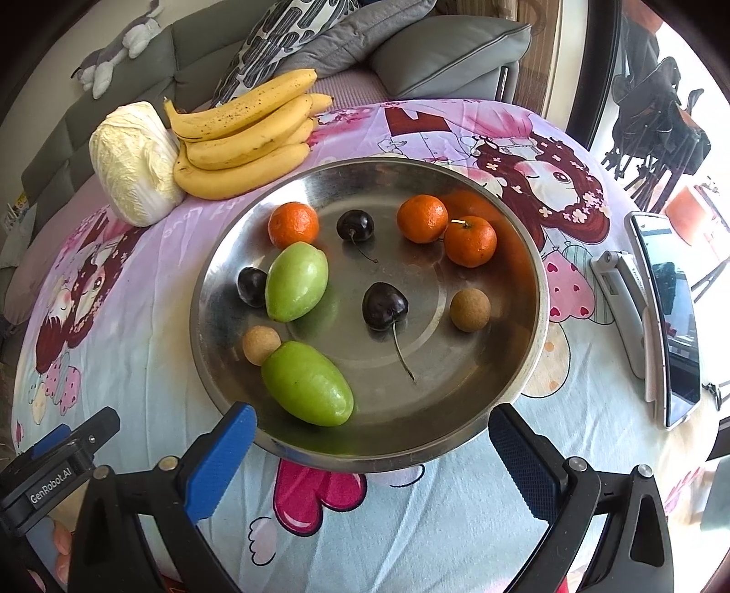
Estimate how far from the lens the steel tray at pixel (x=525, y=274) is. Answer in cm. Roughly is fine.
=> 16
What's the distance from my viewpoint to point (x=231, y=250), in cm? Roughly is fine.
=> 20
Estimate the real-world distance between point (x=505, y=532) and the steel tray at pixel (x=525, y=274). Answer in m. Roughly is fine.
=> 0.16
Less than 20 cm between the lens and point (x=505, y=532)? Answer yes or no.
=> Yes.
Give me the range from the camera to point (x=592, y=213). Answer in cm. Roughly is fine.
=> 20
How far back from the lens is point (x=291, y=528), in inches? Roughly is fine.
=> 5
